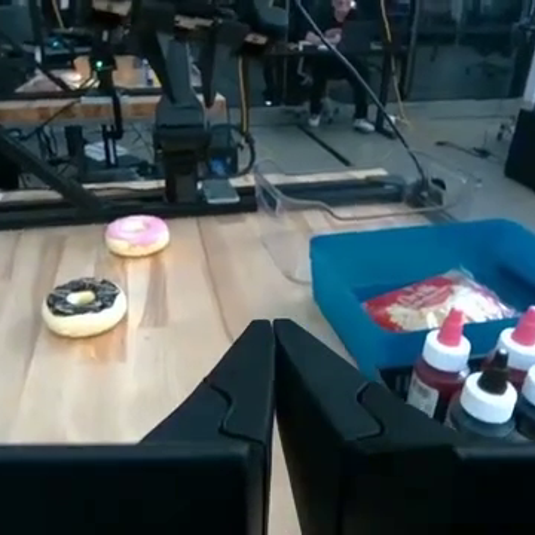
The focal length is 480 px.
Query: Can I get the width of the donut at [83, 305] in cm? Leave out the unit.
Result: 8.2
